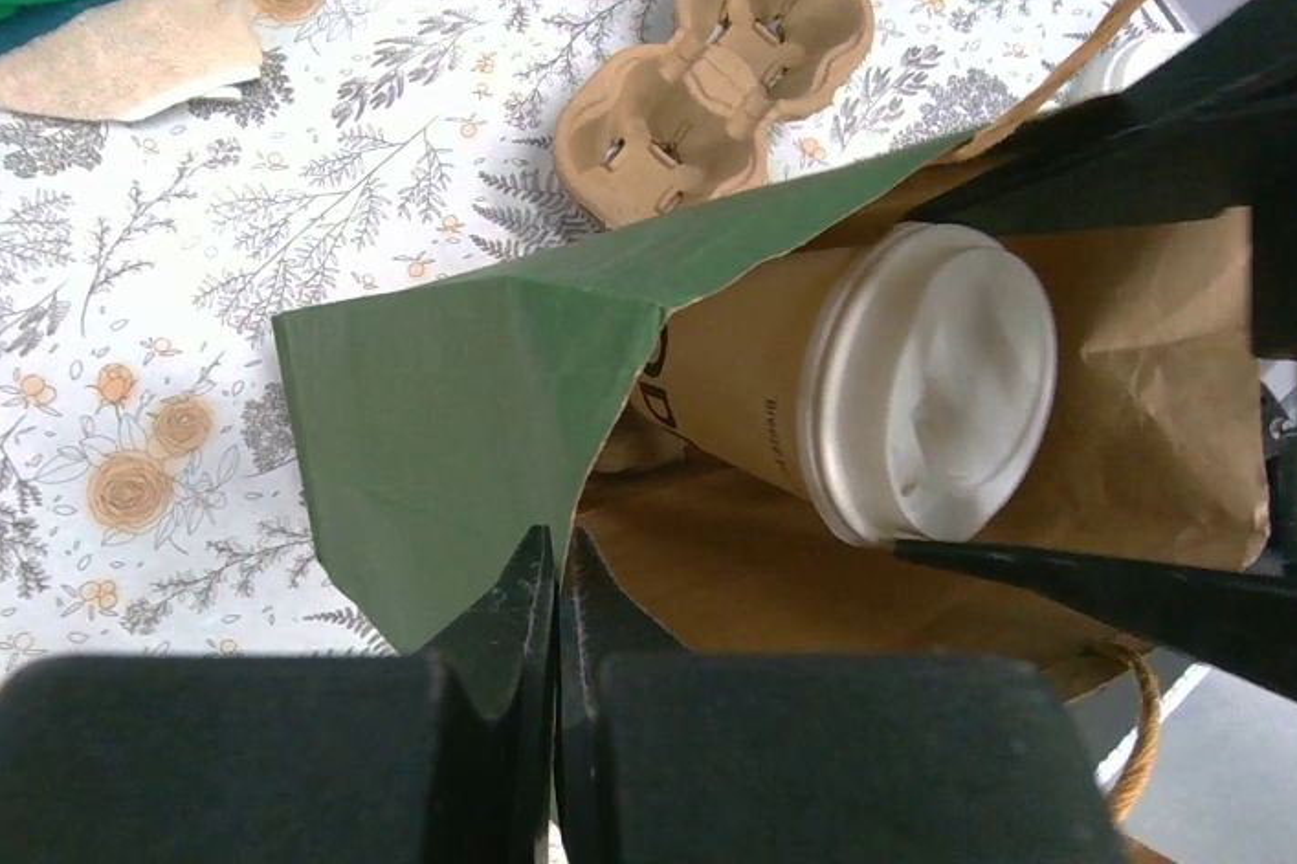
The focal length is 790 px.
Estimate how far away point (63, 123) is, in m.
0.41
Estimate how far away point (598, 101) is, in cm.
41.0
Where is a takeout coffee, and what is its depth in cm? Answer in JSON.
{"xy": [853, 373], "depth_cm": 19.4}
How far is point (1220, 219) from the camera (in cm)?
20.1
